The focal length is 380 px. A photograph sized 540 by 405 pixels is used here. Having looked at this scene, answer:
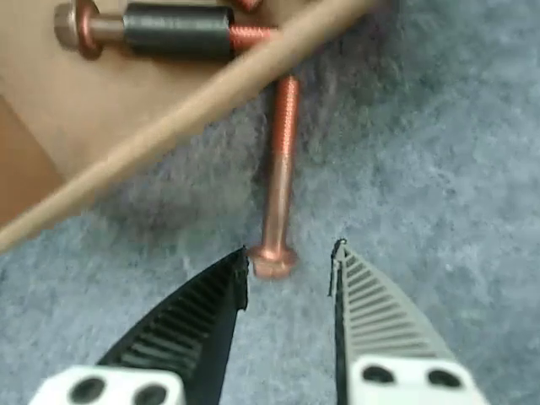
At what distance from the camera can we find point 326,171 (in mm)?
147

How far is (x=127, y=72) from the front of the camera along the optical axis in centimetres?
14.2

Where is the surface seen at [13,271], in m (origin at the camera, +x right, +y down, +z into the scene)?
(-0.114, 0.030, 0.170)

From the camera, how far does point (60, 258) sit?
0.166m

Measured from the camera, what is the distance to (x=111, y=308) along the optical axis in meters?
0.170

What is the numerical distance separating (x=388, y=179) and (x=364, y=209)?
0.048ft

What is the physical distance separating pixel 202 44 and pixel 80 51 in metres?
0.043

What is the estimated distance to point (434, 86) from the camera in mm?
136

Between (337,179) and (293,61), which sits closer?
(293,61)

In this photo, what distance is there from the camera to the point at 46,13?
14.0cm

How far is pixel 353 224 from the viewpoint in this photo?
0.151m

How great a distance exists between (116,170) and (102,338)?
4.22 inches

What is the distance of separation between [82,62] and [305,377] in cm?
15.9

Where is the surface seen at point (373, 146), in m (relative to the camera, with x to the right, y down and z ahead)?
(0.039, -0.021, 0.143)

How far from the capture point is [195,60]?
138mm

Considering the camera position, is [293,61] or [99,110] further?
[99,110]

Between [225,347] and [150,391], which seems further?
[225,347]
